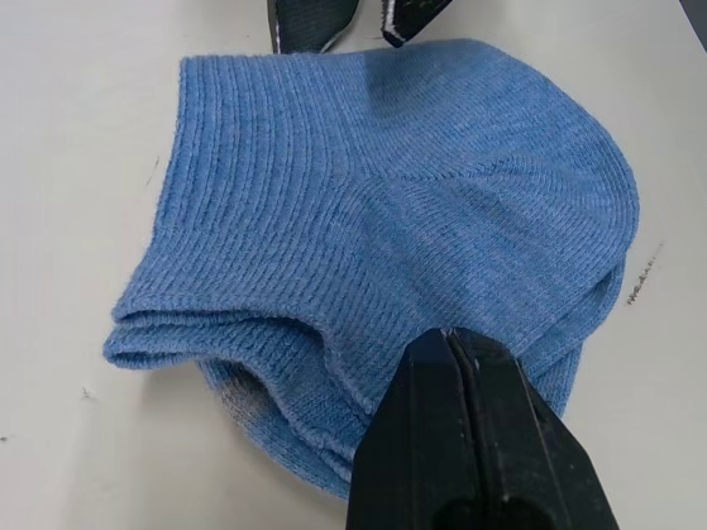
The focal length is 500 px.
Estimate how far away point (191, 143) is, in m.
0.107
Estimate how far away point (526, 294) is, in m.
0.100
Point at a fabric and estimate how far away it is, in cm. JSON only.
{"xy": [381, 235], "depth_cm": 10.4}
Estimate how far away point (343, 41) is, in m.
0.152
